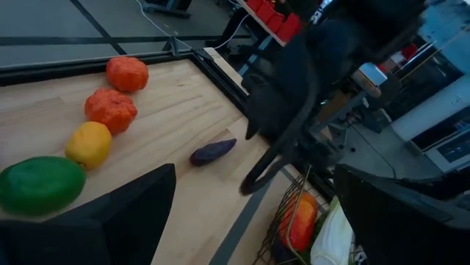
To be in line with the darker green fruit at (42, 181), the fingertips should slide 222 millimetres to the left.
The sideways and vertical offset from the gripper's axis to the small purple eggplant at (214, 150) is 58 millimetres to the left and 150 millimetres down.
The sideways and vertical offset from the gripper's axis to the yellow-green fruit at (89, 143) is 217 millimetres to the left and 69 millimetres down.
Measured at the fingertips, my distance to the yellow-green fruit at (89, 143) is 308 millimetres.
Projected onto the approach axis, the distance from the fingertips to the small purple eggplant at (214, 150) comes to 371 millimetres.
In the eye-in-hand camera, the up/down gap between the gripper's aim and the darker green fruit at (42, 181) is 80 millimetres down.
